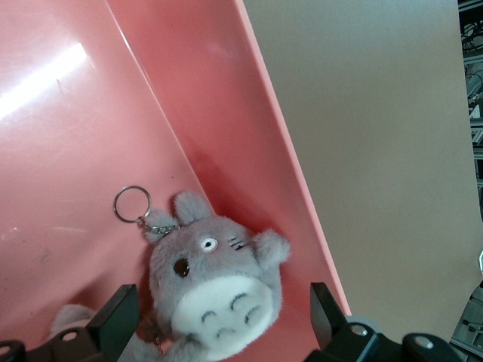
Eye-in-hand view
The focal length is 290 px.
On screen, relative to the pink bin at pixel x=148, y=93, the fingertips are lower.
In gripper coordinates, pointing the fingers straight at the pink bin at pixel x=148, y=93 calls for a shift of 5.0 centimeters to the left and 11.3 centimeters up.
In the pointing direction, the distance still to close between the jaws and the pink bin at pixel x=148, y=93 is 3.6 centimeters.
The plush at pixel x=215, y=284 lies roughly 0.5 centimeters from the fingertips.
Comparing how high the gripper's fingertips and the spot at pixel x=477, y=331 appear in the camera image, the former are higher.
